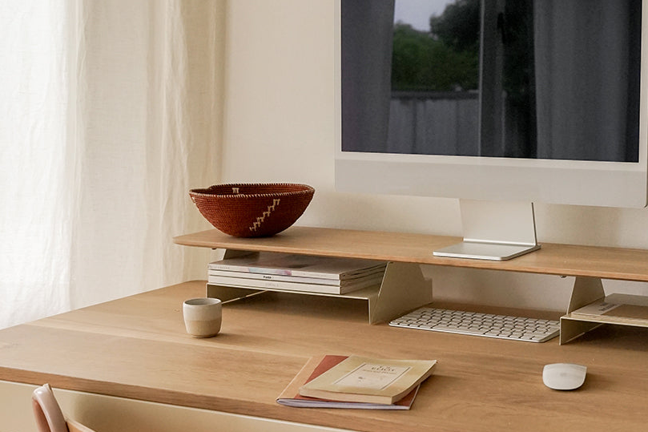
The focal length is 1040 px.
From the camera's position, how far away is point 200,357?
167cm

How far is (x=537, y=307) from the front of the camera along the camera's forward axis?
200cm

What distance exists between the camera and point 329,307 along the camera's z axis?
6.56 feet

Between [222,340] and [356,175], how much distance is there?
1.37 ft

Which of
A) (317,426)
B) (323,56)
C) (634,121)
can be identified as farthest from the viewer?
(323,56)

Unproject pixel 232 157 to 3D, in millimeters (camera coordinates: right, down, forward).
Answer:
(-199, -129, 2328)

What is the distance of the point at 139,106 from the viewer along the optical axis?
2307 millimetres

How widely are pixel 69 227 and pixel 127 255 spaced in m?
0.14

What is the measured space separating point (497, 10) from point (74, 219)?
1.04 meters

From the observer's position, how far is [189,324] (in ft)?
5.84

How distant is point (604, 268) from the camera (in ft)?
5.44

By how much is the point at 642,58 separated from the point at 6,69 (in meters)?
1.32

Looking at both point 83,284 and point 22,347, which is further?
point 83,284

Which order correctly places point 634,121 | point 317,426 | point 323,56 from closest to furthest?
point 317,426 → point 634,121 → point 323,56

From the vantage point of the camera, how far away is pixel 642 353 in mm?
1608

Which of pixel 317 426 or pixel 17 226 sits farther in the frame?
pixel 17 226

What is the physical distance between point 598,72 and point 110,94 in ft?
3.58

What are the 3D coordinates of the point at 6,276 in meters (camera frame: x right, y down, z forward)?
(-0.67, 0.13, 2.30)

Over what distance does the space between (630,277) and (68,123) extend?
4.11 feet

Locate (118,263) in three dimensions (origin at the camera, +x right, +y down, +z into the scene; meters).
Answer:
(-0.44, 0.10, 2.33)

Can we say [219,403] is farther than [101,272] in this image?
No

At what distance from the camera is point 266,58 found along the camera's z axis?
2259 mm

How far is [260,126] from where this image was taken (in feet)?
7.49
